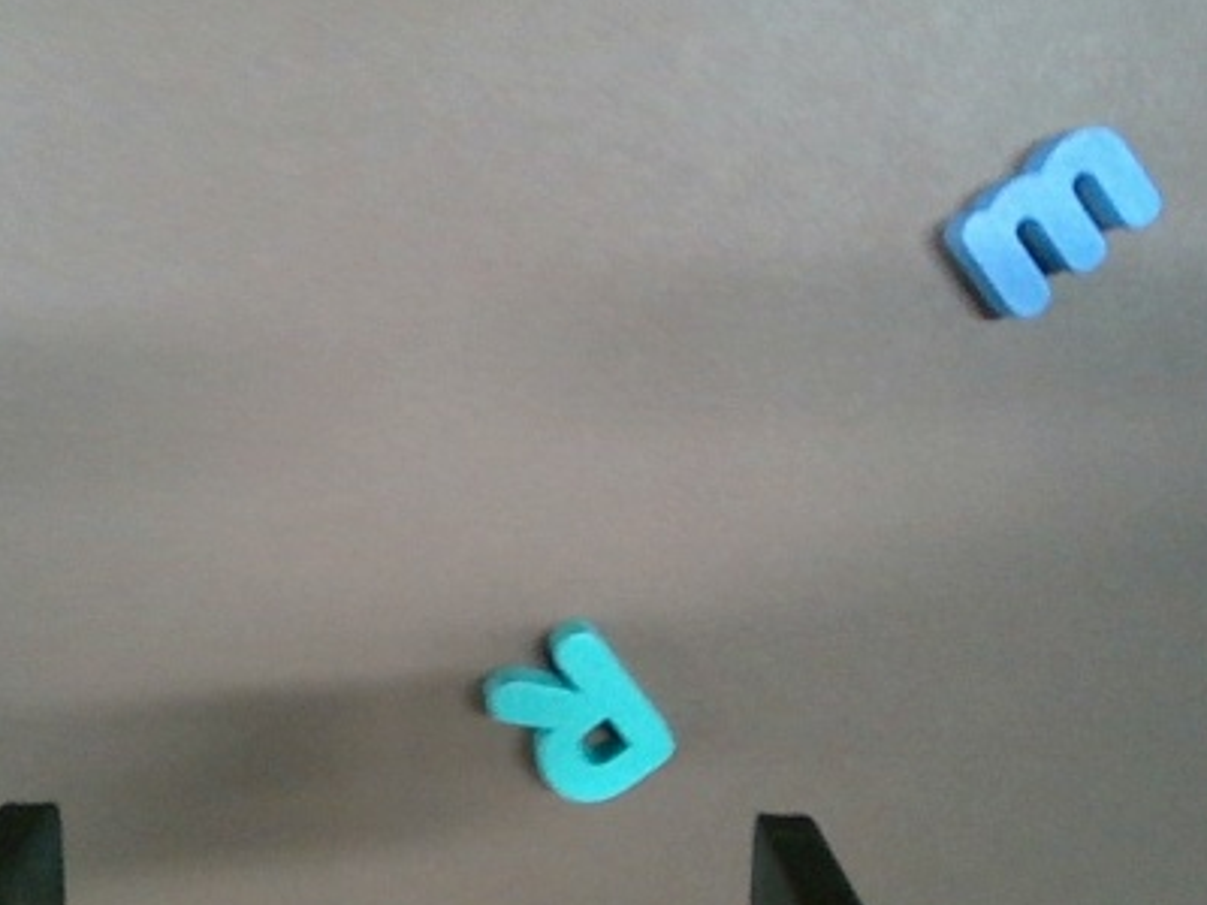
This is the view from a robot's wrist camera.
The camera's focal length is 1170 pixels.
Along the viewing direction, how far away is the teal letter at pixel <586, 716>? I need it in cm.

roughly 23.5 cm

I'm about to grab the teal letter at pixel <586, 716>. How wide is it? I need it in cm.

roughly 2.5 cm

